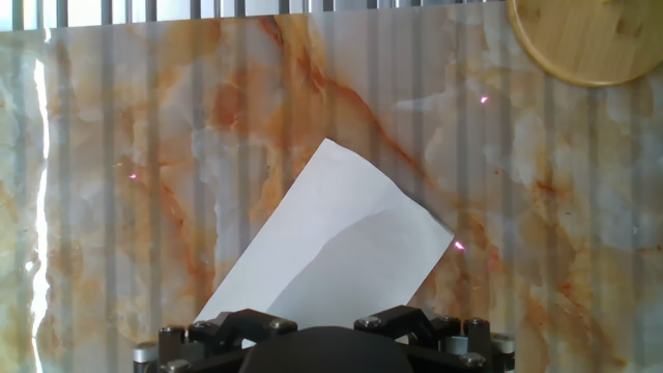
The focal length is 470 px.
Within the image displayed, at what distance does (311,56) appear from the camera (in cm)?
42.5

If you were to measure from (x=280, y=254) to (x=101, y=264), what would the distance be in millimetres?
160

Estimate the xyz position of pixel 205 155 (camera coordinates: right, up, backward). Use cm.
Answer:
(-11.6, 2.4, -42.2)

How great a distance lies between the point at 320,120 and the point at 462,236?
167 millimetres

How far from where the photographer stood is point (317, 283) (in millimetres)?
417

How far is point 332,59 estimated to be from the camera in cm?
42.5

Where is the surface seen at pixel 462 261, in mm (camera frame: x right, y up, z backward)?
(116, -72, -426)

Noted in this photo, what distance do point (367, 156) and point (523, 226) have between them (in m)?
0.156

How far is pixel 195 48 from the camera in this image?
1.387 feet

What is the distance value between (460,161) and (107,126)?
32.0 cm

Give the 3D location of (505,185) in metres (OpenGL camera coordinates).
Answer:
(0.155, -0.003, -0.427)

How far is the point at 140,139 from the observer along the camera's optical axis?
1.382ft

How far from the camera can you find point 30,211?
419mm

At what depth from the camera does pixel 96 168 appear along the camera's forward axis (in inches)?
16.56

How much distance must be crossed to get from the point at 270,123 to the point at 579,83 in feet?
0.919

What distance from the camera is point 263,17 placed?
424 mm

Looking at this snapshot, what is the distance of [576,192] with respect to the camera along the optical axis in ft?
1.407

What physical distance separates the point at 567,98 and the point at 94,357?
485 millimetres
